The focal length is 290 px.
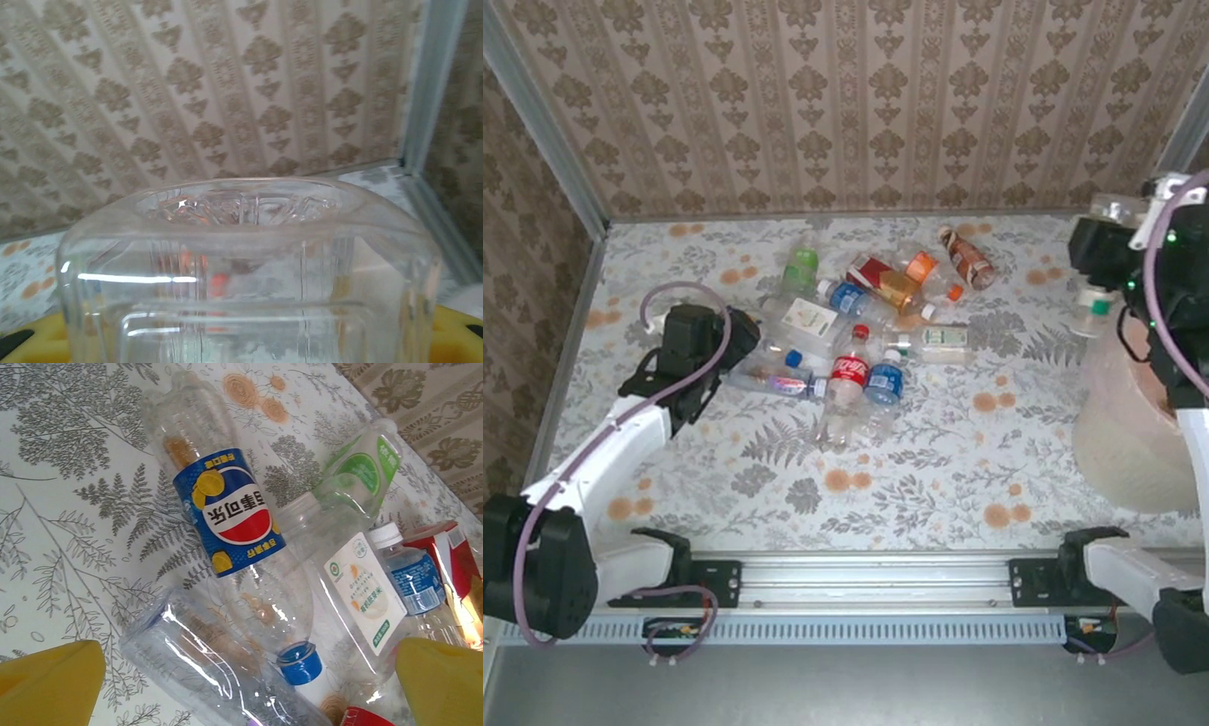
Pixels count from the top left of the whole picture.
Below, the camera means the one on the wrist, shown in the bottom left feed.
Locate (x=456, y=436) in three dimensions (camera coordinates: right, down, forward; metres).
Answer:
(0.320, -0.163, 0.439)

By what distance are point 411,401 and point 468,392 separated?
0.067 meters

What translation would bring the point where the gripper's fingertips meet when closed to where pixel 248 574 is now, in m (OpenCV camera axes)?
(0.001, -0.015, 0.101)

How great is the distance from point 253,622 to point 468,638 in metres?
0.258

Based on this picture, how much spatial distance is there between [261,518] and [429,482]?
0.376m

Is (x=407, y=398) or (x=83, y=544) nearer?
(x=83, y=544)

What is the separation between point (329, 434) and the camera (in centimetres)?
35.3

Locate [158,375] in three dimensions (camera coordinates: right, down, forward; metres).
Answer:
(-0.075, -0.148, 0.255)

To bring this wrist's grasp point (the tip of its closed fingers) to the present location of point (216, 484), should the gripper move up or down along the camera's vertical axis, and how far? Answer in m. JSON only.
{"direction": "up", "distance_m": 0.074}

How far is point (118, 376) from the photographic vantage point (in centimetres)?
23.6

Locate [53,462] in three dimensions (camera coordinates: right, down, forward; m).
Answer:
(-0.131, -0.056, 0.199)

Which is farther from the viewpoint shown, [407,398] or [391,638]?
[407,398]

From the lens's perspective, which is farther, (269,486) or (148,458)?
(269,486)

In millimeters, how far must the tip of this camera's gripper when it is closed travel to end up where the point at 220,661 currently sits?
142

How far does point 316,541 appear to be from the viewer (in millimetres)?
234

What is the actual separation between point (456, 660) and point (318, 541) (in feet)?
0.538

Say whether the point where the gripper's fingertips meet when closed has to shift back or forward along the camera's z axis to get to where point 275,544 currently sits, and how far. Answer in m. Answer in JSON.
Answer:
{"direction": "forward", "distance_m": 0.106}

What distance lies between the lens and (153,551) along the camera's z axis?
219 mm

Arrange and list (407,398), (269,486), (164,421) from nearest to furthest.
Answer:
(164,421) → (269,486) → (407,398)

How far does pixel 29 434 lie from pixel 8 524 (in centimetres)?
6.4

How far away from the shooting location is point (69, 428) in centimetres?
20.9

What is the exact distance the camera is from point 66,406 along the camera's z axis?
21.2cm

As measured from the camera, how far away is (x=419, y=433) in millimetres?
457

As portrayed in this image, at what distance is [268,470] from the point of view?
0.959 ft

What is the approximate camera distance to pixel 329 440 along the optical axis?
1.148 feet

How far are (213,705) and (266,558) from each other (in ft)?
0.383

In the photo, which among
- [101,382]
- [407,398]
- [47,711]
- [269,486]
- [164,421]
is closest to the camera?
[47,711]
